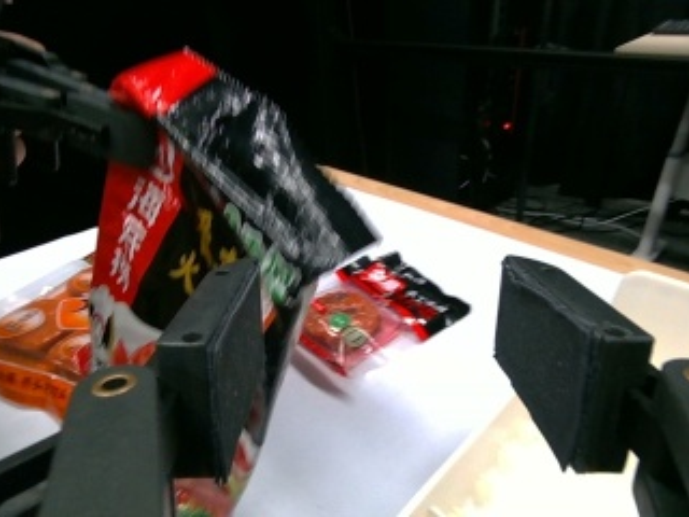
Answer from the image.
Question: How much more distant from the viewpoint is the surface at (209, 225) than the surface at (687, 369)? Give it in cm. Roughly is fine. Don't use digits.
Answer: twelve centimetres

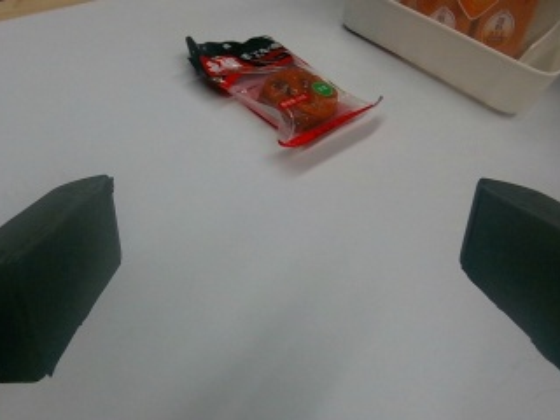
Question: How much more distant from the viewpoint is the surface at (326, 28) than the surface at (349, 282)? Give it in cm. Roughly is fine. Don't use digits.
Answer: twenty-one centimetres

